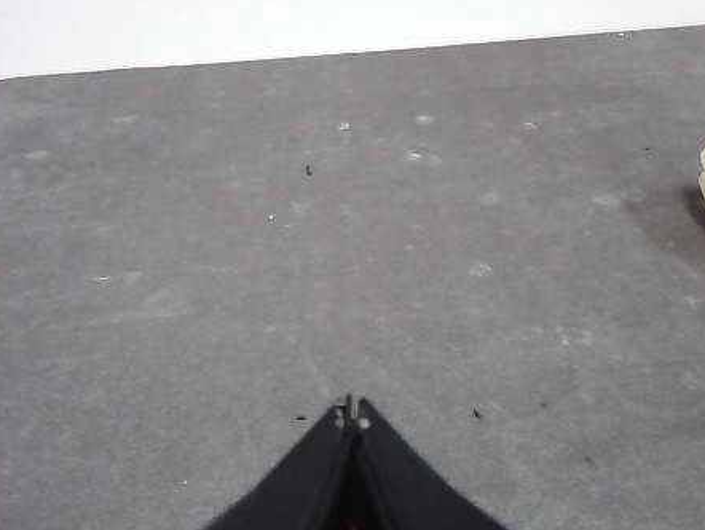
**Question:** How far is the surface at (657, 149) from where the picture was taken?
**Answer:** That's 496mm.

**Question:** How far is the surface at (444, 288) from where the picture was taken?
**Answer:** That's 371mm.

**Question:** How far is the surface at (551, 511) from where the picture was taken?
**Answer:** That's 251mm.

**Question:** How far is the surface at (662, 225) from where the picture was taken?
**Answer:** That's 410mm.

**Question:** How far is the surface at (145, 0) from where the picture was taken?
**Answer:** That's 681mm.

**Question:** How far is the surface at (683, 332) from where the picture was taken?
**Answer:** That's 329mm.

